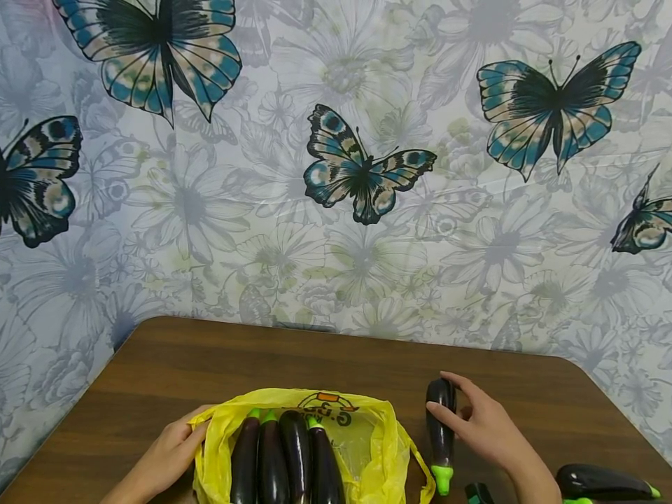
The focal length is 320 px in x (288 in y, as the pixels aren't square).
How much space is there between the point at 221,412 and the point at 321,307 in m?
0.341

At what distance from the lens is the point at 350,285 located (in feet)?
2.236

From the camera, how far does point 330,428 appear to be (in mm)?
525

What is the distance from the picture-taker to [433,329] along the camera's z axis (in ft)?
2.427

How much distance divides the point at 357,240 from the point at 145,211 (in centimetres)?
39.8

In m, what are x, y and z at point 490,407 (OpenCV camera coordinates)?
(0.209, 0.233, 0.444)

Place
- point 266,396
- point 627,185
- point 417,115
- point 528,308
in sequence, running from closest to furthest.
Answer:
1. point 266,396
2. point 417,115
3. point 627,185
4. point 528,308

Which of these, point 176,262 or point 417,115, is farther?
point 176,262

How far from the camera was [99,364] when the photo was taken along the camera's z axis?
1.792ft

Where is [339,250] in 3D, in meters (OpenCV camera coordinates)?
(0.006, -0.004, 0.656)

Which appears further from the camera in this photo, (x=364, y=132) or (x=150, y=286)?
(x=150, y=286)

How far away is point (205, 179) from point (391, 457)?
55.3cm

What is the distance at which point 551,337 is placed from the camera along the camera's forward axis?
0.795 meters

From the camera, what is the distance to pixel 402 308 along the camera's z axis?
2.346 feet

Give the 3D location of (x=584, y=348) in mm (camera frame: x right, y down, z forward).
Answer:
(616, 266, 824)

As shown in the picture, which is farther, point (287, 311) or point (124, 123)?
point (287, 311)

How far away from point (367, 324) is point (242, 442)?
0.369 m

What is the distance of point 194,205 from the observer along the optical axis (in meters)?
0.570

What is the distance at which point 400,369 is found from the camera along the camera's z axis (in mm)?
659

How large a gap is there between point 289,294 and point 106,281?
0.343 m

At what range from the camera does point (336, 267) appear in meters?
0.678

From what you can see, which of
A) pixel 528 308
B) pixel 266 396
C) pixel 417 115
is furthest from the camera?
pixel 528 308

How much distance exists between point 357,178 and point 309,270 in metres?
0.237
